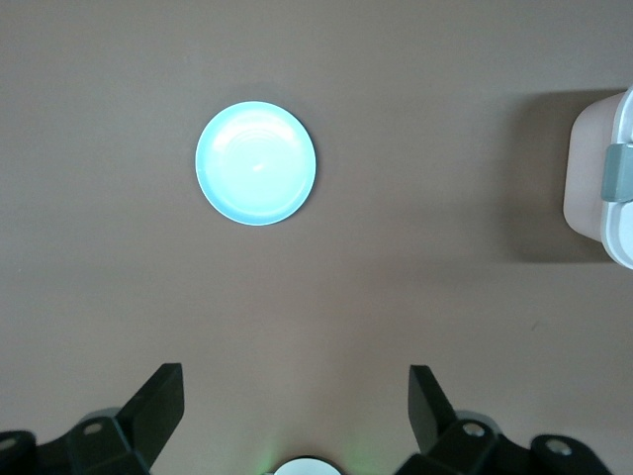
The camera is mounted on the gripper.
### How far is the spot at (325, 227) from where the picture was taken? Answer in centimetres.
61.4cm.

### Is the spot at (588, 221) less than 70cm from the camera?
Yes.

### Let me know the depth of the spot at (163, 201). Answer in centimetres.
62.1cm.

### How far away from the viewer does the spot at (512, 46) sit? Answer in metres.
0.544m.

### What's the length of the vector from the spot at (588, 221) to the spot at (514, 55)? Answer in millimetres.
255mm.

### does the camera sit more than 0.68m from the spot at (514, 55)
No.

